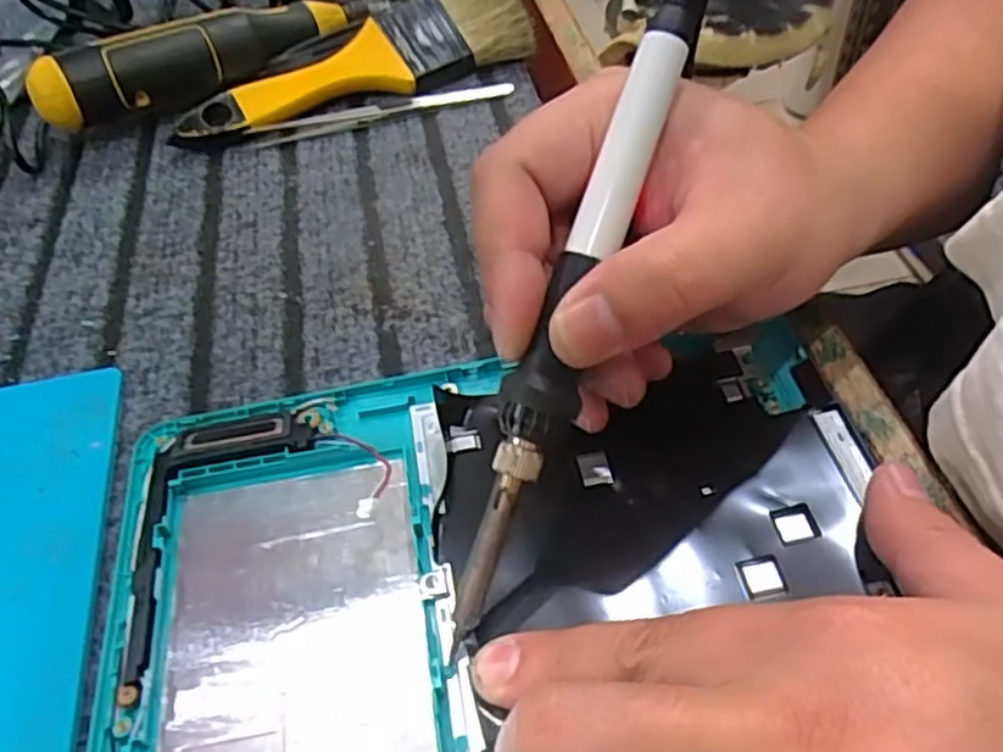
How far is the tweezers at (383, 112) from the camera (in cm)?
39.4
